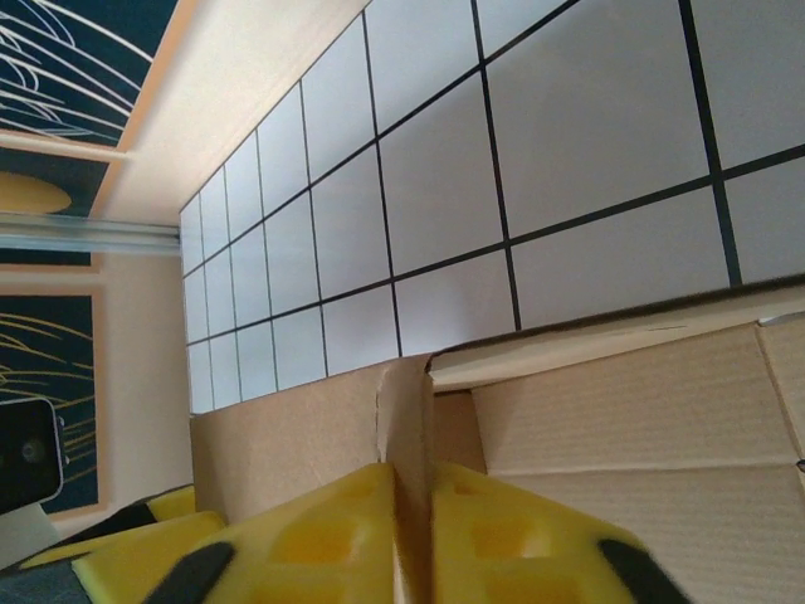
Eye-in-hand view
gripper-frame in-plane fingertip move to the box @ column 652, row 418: Right 9.7 centimetres, down 5.4 centimetres
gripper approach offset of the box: 8.8 centimetres
